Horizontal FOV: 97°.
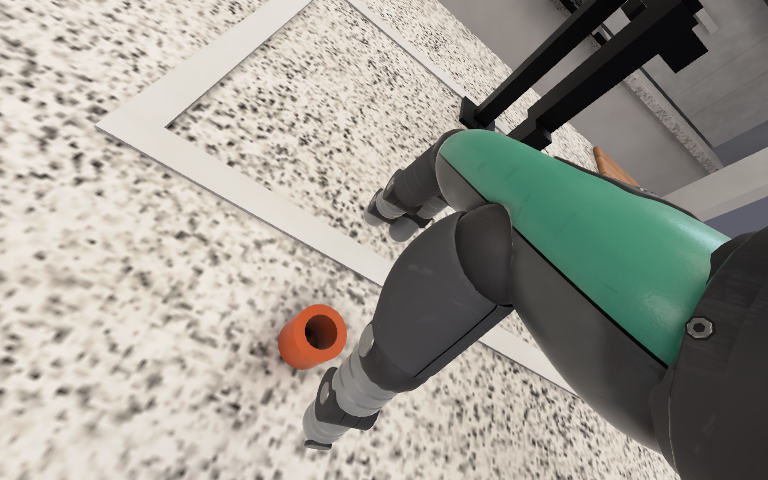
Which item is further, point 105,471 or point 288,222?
point 288,222

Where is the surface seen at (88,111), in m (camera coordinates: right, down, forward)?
(-0.229, -0.099, 0.263)

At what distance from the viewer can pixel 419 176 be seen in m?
0.174

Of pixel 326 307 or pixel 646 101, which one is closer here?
pixel 326 307

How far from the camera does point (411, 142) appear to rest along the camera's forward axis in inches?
19.37

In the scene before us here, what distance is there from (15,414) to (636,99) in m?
3.624

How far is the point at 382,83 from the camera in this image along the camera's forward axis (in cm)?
52.1

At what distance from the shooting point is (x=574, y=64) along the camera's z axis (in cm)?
266.5

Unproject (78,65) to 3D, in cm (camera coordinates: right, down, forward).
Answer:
(-24.7, -14.1, 27.5)

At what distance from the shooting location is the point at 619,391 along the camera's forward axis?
0.066 meters

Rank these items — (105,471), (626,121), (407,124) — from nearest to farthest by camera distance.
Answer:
(105,471)
(407,124)
(626,121)

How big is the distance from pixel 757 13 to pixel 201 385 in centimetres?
434.6

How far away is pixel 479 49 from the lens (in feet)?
2.785

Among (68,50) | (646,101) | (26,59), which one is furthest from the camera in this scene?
(646,101)

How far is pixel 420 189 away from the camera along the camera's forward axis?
18.0 cm

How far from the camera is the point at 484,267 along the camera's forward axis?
9.3 cm

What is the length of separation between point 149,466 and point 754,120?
16.152ft

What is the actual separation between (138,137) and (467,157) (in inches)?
10.84

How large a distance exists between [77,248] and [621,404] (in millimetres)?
291

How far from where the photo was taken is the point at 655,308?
0.198 feet

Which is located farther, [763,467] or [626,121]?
[626,121]

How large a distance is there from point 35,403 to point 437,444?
0.277 metres

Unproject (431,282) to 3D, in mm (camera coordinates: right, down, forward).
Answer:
(14, 13, 100)
